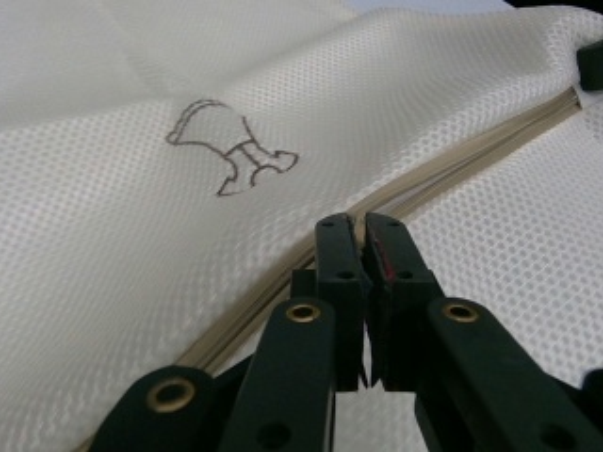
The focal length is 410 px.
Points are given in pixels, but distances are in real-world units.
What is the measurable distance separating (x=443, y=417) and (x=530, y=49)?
20.6 centimetres

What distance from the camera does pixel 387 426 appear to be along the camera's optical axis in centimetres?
11.3

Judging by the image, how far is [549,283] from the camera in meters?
0.166

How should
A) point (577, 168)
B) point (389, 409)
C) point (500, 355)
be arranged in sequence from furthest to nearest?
point (577, 168) > point (389, 409) > point (500, 355)

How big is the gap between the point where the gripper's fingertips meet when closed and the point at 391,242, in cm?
2.1

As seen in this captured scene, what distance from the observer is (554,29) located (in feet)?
0.649

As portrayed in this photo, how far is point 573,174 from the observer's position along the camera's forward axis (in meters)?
0.194

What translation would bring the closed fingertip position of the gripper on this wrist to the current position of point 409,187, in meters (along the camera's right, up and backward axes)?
(0.032, 0.023, -0.062)

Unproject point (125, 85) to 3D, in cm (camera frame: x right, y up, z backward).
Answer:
(-11.1, 8.9, -26.1)

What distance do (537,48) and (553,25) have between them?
0.48 inches

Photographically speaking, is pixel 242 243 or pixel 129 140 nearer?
pixel 242 243

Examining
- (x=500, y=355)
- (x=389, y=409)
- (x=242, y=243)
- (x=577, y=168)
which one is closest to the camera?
(x=500, y=355)

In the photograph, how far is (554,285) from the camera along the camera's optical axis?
0.545 ft

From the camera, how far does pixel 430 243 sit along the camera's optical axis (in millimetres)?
168

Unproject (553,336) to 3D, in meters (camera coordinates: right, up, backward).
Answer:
(0.097, -0.043, -0.154)

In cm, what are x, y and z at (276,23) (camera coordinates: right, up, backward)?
(-2.0, 16.3, -32.7)

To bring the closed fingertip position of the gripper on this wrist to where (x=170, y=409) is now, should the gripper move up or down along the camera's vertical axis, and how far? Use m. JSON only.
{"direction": "down", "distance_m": 0.019}

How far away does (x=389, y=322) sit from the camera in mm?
77

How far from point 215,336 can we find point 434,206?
10.7cm

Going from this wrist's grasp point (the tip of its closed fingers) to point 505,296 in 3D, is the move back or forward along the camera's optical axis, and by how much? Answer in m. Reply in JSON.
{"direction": "forward", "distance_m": 0.050}

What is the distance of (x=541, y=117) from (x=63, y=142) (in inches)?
9.82

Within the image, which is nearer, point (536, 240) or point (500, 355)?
point (500, 355)

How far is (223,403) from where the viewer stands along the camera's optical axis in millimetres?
62

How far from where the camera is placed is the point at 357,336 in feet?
0.256

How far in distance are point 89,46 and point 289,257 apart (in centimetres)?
24.1

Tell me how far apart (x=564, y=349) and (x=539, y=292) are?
0.93 inches

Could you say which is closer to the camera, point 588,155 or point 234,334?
point 234,334
